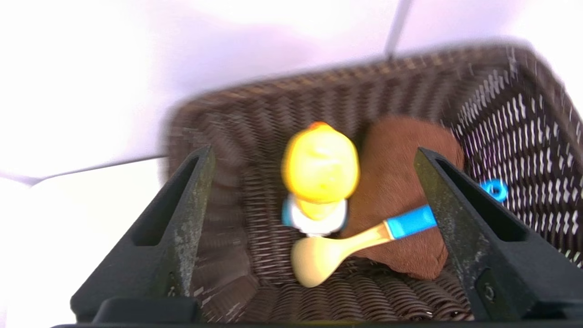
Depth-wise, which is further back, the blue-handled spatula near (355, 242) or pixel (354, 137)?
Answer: Pixel (354, 137)
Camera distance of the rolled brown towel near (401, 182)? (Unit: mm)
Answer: 234 millimeters
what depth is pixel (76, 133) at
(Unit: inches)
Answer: 11.1 inches
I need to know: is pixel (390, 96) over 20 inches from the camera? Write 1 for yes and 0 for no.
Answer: 0
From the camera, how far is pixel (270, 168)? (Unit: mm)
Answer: 311 millimeters
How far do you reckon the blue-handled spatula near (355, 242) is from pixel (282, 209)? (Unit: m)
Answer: 0.095 meters
